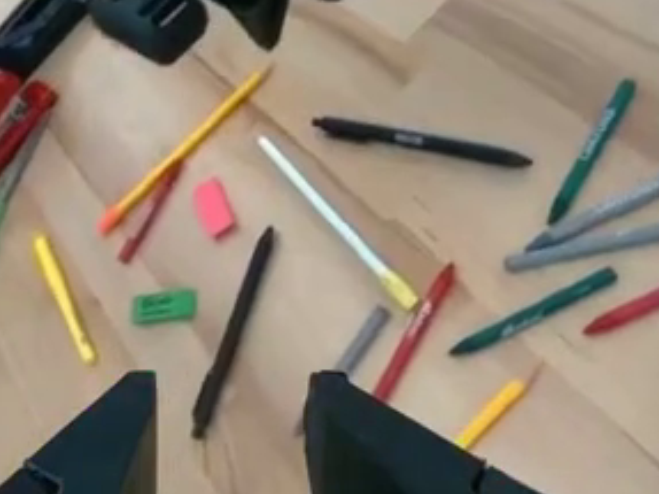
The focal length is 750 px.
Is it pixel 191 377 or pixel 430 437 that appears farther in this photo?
pixel 191 377

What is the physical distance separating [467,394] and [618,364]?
7.1 cm

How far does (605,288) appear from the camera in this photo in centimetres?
40.7

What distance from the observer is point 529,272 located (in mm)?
425

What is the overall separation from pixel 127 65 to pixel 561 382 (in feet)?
1.435

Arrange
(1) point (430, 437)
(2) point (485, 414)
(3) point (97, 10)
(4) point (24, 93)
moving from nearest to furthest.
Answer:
1. (1) point (430, 437)
2. (3) point (97, 10)
3. (2) point (485, 414)
4. (4) point (24, 93)

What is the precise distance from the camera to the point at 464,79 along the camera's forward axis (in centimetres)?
49.2

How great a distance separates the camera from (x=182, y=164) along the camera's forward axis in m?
0.559

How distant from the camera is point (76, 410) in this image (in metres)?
0.504

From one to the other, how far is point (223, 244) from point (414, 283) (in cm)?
13.8

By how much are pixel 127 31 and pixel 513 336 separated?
25.1 centimetres

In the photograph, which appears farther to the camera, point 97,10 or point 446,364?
point 446,364

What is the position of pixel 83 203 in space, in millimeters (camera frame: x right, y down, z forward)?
(-200, -36, 585)

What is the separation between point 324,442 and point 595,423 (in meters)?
0.316

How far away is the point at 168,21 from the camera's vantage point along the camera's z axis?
346mm

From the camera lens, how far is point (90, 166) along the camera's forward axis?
601 mm

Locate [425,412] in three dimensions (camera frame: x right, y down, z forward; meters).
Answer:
(0.049, 0.088, 0.413)

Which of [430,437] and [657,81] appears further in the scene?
[657,81]

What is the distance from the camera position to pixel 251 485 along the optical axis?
43.1 centimetres

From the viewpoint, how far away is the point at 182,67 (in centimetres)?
60.4

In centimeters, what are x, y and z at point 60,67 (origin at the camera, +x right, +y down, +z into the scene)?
(-25.3, -17.1, 67.4)

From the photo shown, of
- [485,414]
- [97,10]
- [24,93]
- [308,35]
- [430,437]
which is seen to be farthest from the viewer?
[24,93]

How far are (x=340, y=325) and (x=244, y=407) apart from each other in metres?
0.078
